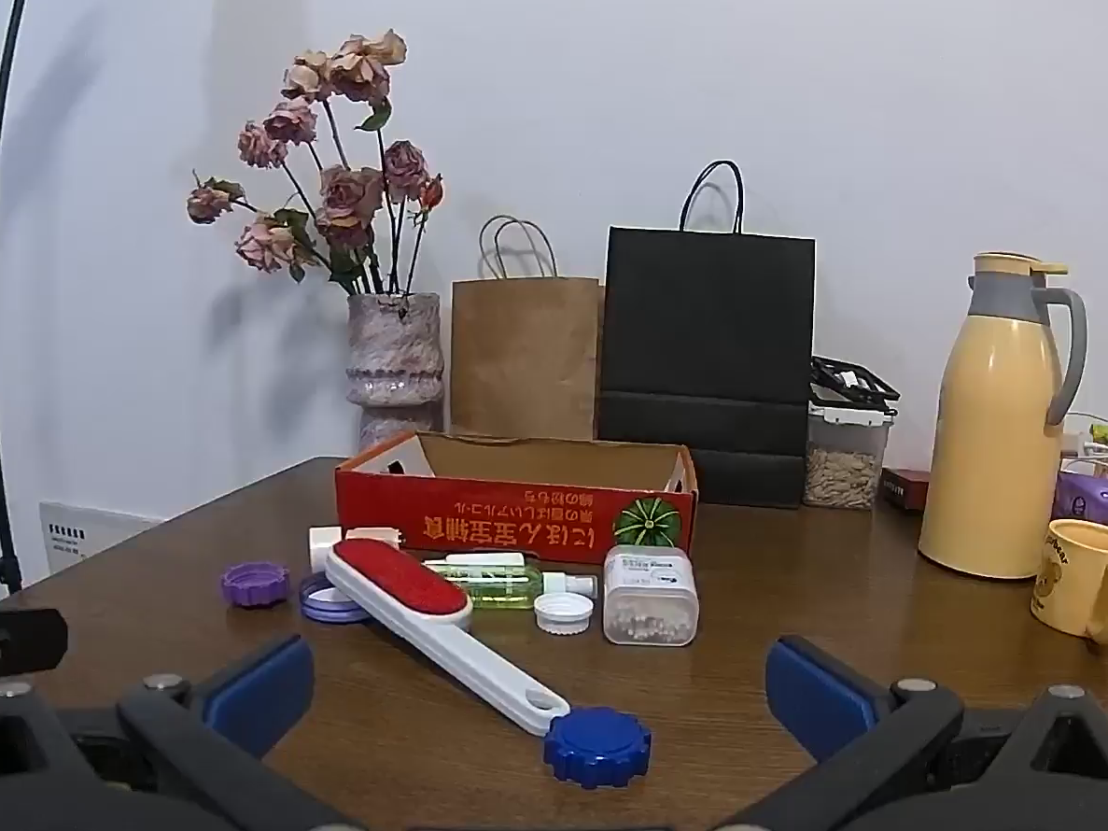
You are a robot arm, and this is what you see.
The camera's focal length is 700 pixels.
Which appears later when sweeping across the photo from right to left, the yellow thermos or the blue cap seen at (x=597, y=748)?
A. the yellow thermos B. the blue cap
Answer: B. the blue cap
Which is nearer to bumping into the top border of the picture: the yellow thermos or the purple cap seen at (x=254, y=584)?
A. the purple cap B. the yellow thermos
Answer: B. the yellow thermos
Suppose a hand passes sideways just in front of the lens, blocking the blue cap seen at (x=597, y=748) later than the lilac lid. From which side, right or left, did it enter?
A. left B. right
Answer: A. left
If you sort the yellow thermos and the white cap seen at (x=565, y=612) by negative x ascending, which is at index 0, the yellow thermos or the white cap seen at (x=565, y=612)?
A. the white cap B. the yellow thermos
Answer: B. the yellow thermos
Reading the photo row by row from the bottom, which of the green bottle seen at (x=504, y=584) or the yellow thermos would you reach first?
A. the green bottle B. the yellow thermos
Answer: A. the green bottle
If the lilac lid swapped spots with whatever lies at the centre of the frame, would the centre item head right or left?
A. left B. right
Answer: A. left
